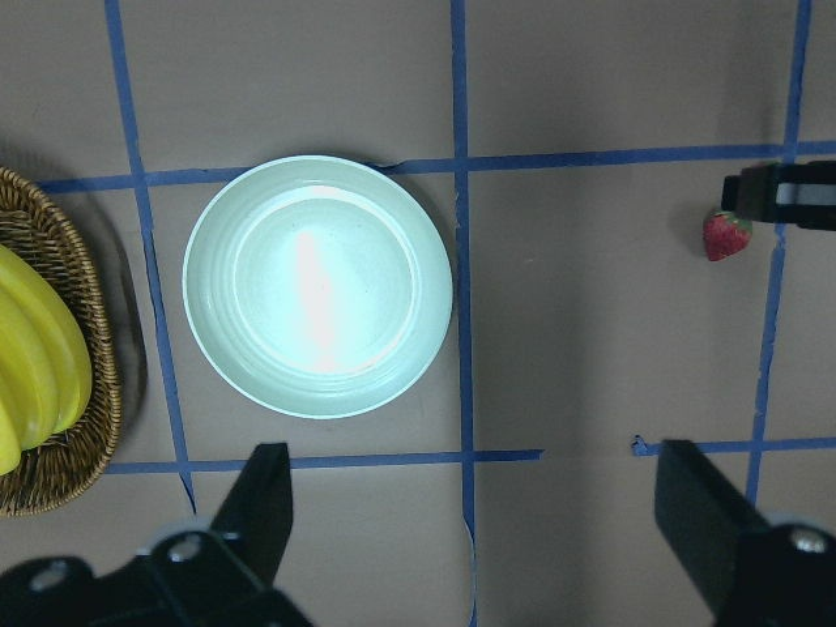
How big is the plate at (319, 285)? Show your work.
Actual span ≈ 19.8 cm
Edges: (182, 287), (452, 287)
Span in the image = 452 - 182 = 270 px
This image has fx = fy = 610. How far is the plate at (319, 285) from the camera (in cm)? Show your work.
Depth = focal length * actual span / span in the image = 610 * 19.8 / 270 = 44.7 cm
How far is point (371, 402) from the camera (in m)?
0.473
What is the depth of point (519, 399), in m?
0.497
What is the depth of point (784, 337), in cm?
48.3
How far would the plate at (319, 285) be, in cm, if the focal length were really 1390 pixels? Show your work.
Depth = focal length * actual span / span in the image = 1390 * 19.8 / 270 = 101.9 cm
